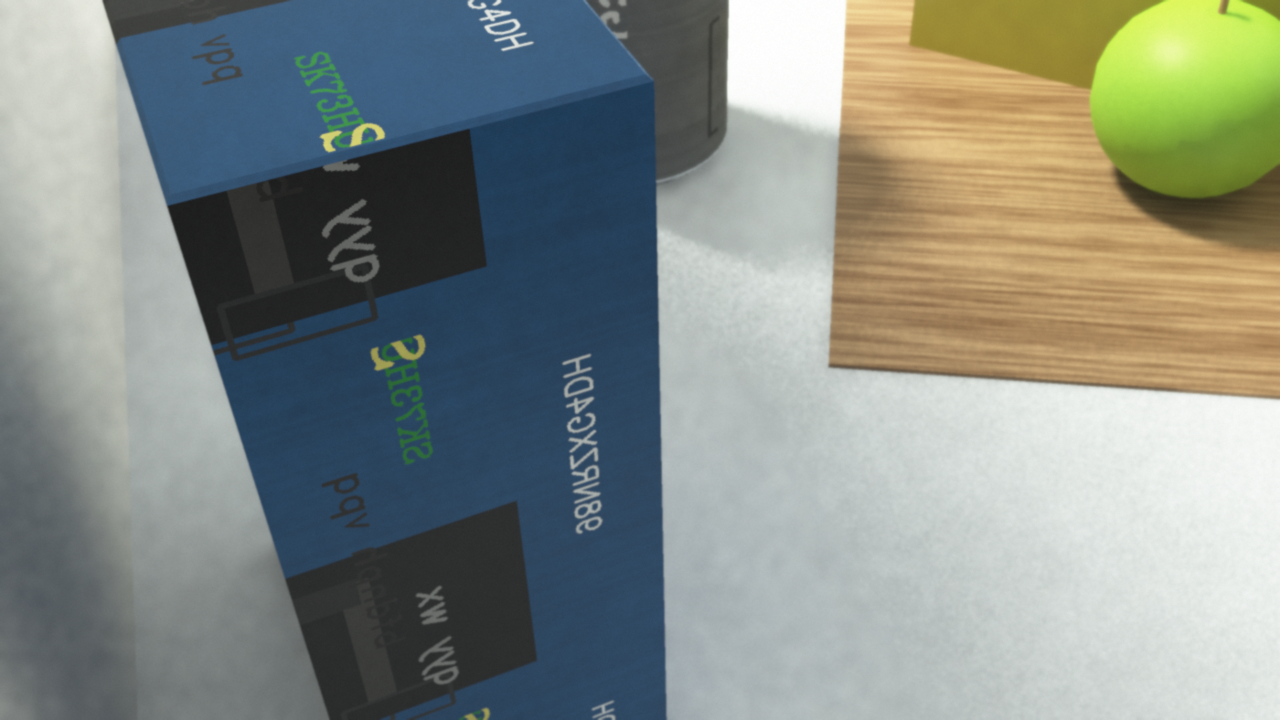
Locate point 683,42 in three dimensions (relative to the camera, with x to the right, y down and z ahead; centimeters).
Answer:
(1.3, -9.2, 40.1)

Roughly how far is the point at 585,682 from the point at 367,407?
8.6 cm

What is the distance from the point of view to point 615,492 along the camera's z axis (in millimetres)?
221

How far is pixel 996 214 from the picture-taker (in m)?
0.418

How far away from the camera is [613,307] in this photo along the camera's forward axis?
19.5 centimetres

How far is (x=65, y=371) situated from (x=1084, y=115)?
0.322 meters

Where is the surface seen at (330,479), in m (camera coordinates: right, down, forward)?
(-0.043, 0.017, 0.194)

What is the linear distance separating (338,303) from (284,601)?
0.164 meters

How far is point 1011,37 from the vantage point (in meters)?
0.470

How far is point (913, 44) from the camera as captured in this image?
490 millimetres

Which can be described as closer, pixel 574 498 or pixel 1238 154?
pixel 574 498

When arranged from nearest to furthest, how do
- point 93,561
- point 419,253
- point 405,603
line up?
point 419,253
point 405,603
point 93,561

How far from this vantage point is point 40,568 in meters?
0.246

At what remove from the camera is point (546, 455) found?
209 millimetres

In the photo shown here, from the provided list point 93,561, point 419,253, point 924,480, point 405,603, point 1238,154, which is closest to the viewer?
point 419,253

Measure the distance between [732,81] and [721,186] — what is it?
0.062m

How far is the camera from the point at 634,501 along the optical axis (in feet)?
0.736

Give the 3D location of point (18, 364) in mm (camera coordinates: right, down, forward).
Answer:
(-117, 1, 262)

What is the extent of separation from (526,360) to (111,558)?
15.7cm

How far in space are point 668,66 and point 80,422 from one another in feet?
0.628

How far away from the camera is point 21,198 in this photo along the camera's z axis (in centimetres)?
29.6

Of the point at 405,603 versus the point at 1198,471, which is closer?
the point at 405,603

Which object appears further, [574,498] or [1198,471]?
[1198,471]
